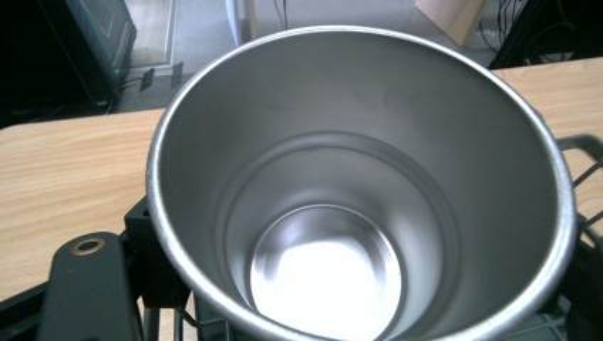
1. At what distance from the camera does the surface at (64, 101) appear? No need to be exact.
approx. 1118 mm
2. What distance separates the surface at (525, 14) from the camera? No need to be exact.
approx. 1170 mm
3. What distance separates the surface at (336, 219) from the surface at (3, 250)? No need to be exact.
approx. 265 mm
